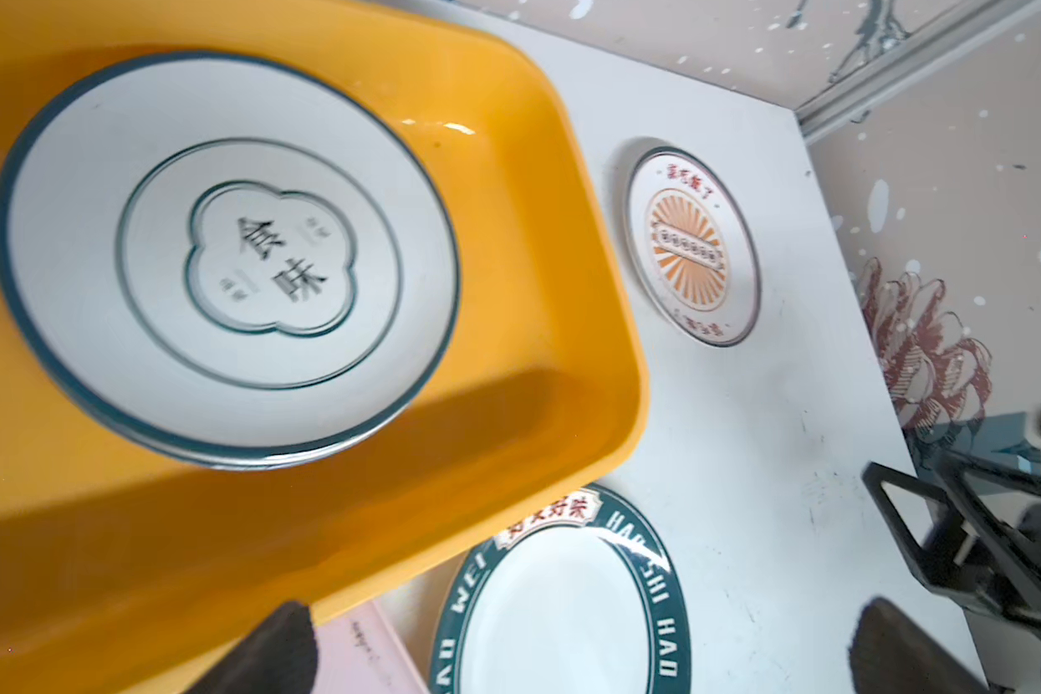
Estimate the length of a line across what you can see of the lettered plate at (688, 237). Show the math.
Actual size ≈ 17.8 cm
Opposite edges: (645, 154), (738, 341)
Size in pixels = √((738 − 645)² + (341 − 154)²) = 209 px
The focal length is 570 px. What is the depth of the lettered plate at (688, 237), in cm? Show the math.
Distance = focal length × actual size / size in pixels = 570 × 17.8 / 209 = 48.5 cm
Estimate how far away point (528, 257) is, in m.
0.382
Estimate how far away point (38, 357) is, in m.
0.191
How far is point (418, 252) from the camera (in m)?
0.303
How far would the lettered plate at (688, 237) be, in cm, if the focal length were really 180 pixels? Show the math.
Distance = focal length × actual size / size in pixels = 180 × 17.8 / 209 = 15.3 cm
